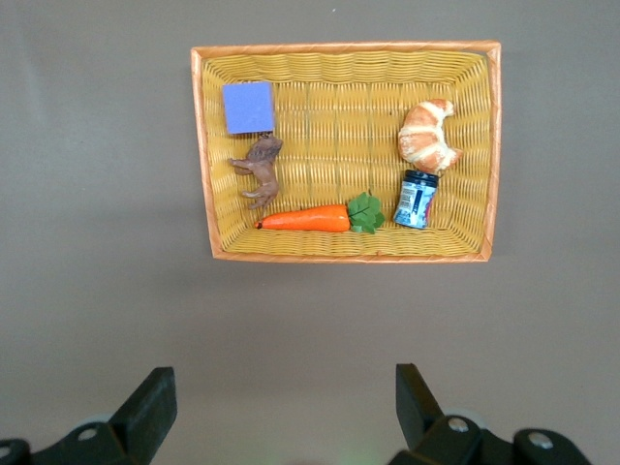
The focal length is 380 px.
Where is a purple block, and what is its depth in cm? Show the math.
Position in the image: (248, 102)
Edge pixels: (246, 83), (250, 132)
Apparent size = √((250 - 246)² + (132 - 83)²) = 49 px
Actual size ≈ 5.9 cm
Depth = focal length × actual size / apparent size = 380 × 5.9 / 49 = 45.8 cm
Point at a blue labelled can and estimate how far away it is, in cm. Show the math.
Position in the image: (418, 188)
Edge pixels: (409, 225), (422, 173)
Apparent size = √((422 - 409)² + (225 - 173)²) = 54 px
Actual size ≈ 7.5 cm
Depth = focal length × actual size / apparent size = 380 × 7.5 / 54 = 52.8 cm
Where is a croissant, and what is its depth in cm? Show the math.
Position in the image: (422, 145)
Edge pixels: (421, 103), (435, 172)
Apparent size = √((435 - 421)² + (172 - 103)²) = 70 px
Actual size ≈ 9.5 cm
Depth = focal length × actual size / apparent size = 380 × 9.5 / 70 = 51.6 cm
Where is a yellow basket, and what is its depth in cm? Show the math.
Position in the image: (343, 96)
Edge pixels: (199, 154), (499, 151)
Apparent size = √((499 - 199)² + (154 - 151)²) = 300 px
Actual size ≈ 39.3 cm
Depth = focal length × actual size / apparent size = 380 × 39.3 / 300 = 49.8 cm
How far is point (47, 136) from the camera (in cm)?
57.2
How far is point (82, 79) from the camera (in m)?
0.55
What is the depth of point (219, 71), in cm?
50.0
